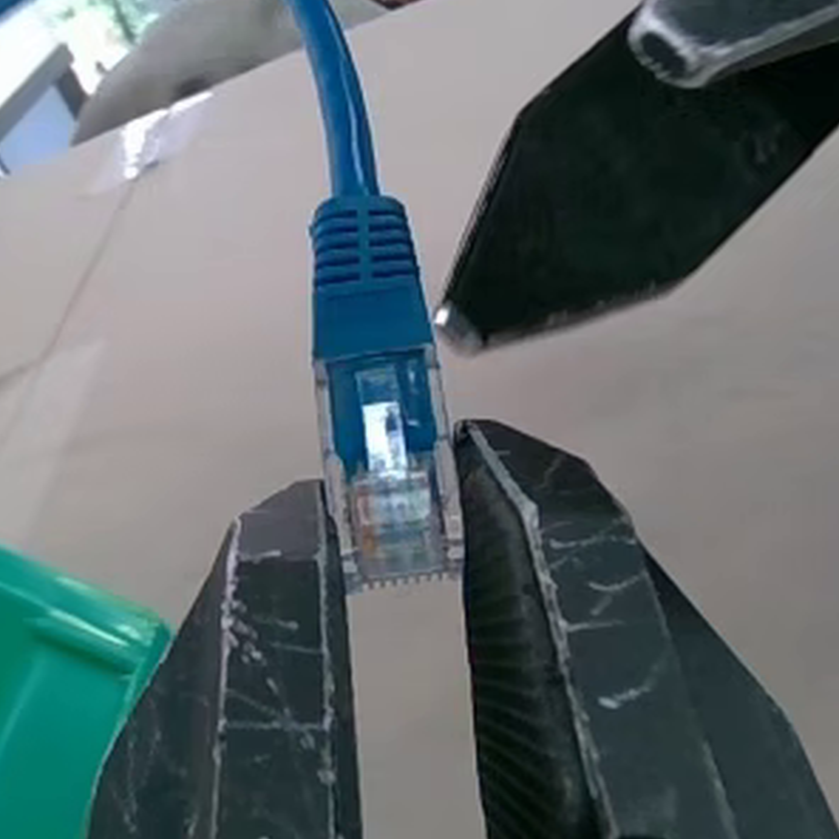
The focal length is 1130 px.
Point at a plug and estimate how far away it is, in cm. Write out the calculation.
Location: (386, 435)
Edges: (317, 398), (441, 382)
Span in the image = sqrt((441 - 317)**2 + (398 - 382)**2) = 125 px
Actual span ~ 1.2 cm
Depth = focal length * actual span / span in the image = 1130 * 1.2 / 125 = 10.8 cm
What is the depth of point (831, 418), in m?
0.23
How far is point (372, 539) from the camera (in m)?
0.10
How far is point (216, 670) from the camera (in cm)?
6.7
